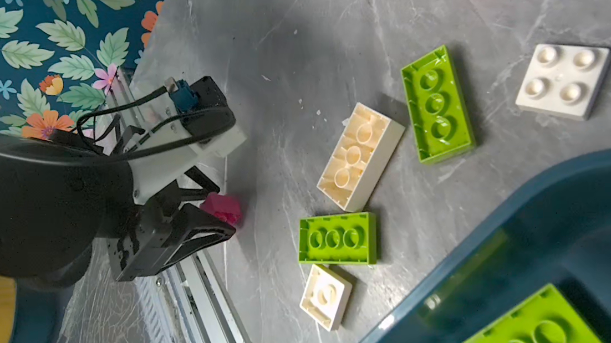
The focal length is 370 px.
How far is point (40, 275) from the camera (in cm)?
17.8
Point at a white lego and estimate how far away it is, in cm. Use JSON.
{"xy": [566, 71], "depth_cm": 18.5}
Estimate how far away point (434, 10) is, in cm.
25.5
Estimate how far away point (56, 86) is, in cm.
68.3
